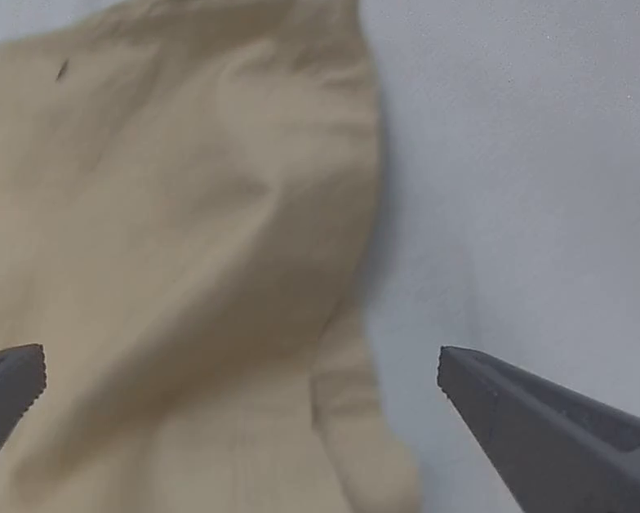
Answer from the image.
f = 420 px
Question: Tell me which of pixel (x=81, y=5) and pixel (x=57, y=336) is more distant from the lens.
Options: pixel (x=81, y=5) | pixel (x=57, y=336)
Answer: pixel (x=81, y=5)

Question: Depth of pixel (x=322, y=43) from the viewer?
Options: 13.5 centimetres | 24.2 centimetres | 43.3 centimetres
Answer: 13.5 centimetres

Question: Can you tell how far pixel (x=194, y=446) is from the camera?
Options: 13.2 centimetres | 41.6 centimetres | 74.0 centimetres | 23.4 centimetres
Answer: 13.2 centimetres

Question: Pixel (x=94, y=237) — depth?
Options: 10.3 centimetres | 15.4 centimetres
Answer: 15.4 centimetres

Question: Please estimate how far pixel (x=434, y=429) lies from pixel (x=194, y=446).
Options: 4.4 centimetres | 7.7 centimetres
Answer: 7.7 centimetres

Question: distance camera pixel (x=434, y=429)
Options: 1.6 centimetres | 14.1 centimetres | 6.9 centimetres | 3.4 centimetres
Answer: 14.1 centimetres

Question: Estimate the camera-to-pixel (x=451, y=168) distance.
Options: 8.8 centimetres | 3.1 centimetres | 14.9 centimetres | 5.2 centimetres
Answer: 14.9 centimetres

